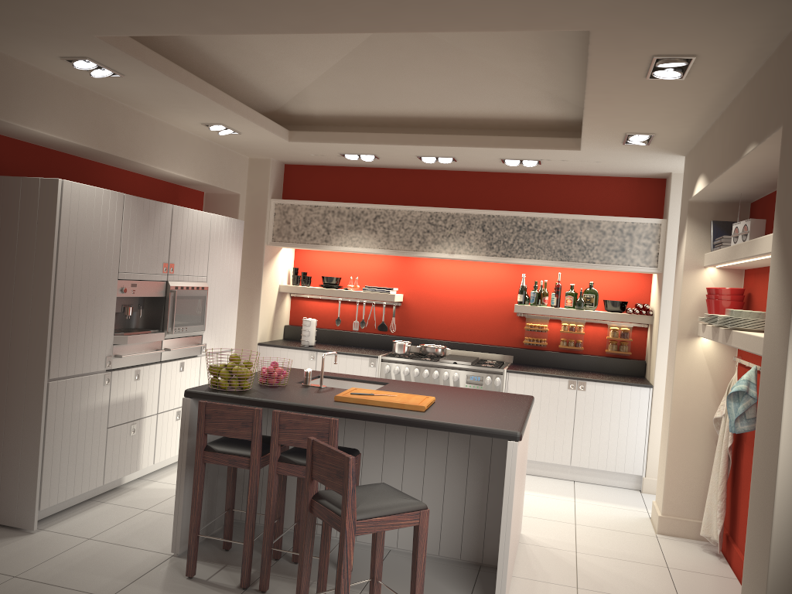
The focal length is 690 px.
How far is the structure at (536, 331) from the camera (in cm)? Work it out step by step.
Edge pixels: (538, 315), (535, 346)
Physical size: about 33.4 cm
Size in the image = sqrt((538 - 535)^2 + (346 - 315)^2) = 31 px
Distance = focal length * physical size / size in the image = 690 * 33.4 / 31 = 743.4 cm
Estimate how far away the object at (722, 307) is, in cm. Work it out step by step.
Edge pixels: (706, 306), (742, 308)
Physical size: about 26.0 cm
Size in the image = sqrt((742 - 706)^2 + (308 - 306)^2) = 36 px
Distance = focal length * physical size / size in the image = 690 * 26.0 / 36 = 498.3 cm
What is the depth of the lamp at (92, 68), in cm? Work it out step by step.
Edge pixels: (63, 58), (122, 75)
Physical size: about 39.1 cm
Size in the image = sqrt((122 - 63)^2 + (75 - 58)^2) = 61 px
Distance = focal length * physical size / size in the image = 690 * 39.1 / 61 = 442.3 cm
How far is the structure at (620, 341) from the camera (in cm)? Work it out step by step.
Edge pixels: (620, 323), (620, 355)
Physical size: about 33.0 cm
Size in the image = 355 - 323 = 32 px
Distance = focal length * physical size / size in the image = 690 * 33.0 / 32 = 711.6 cm
